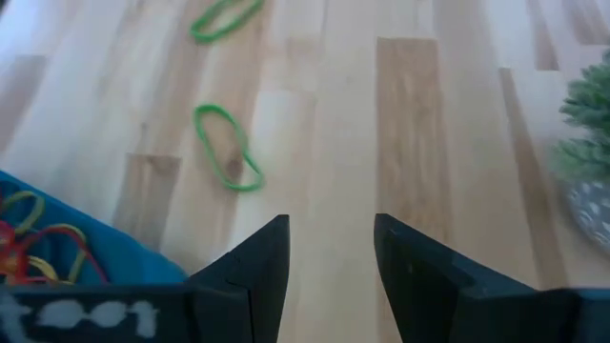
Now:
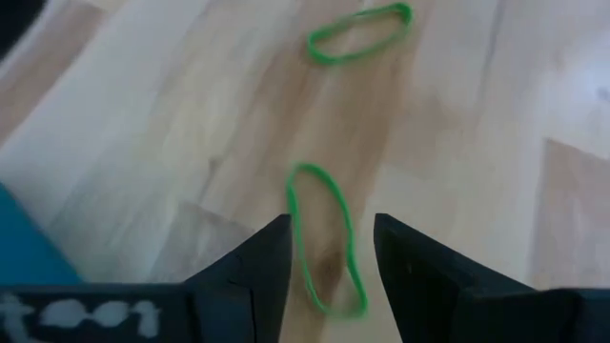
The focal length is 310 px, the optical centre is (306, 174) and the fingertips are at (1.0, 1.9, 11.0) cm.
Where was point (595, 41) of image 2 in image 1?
out of view
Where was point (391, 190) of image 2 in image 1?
[268, 107]
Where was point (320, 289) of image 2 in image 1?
[231, 178]
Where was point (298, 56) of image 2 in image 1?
[188, 42]
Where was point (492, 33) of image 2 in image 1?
out of view
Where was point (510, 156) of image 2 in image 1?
[352, 58]
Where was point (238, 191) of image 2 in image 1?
[164, 137]
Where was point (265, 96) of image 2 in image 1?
[170, 74]
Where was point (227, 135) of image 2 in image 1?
[149, 105]
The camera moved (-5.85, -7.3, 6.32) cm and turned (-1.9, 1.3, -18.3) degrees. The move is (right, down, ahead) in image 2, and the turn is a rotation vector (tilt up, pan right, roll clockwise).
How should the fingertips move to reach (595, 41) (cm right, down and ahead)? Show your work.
Same point in image 1: out of view, so can't triangulate
Depth by eye ~ 21.5 cm
Right of the camera ~ 20.2 cm
Down from the camera ~ -9.3 cm
From the fingertips = (right, down, depth) - fingertips = (20.2, -9.3, 21.5) - (1.0, 1.9, 11.0) = (19.2, -11.2, 10.5) cm
If I closed now, would that point be between the fingertips? no
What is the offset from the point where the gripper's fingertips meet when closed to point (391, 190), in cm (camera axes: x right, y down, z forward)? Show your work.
Same point in image 1: (268, 107)
Lens distortion: small
With the camera's turn undone = (268, 107) rotated by (1.9, -1.3, 18.3) degrees = (285, 86)
Shift in x = 285 - 391 = -106 px
Pixels from centre = 285 - 306 = -21 px
Depth = (focal length * move right - pixels from centre * move ahead) / shift = (310 * (-5.85) - (-21) * 6.32) / (-106) = (-1813.5 - (-132.72)) / (-106) = -1680.78 / (-106) = 15.9 cm
Right of the camera = (x - centre x) * depth / focal length = (391 - 306) * 15.9 / 310 = 4.4 cm
Down from the camera = (y - centre y) * depth / focal length = (190 - 174) * 15.9 / 310 = 0.8 cm
From the fingertips = (right, down, depth) - fingertips = (4.4, 0.8, 15.9) - (1.0, 1.9, 11.0) = (3.4, -1.1, 4.9) cm
If I closed now, would that point be between the fingertips? no
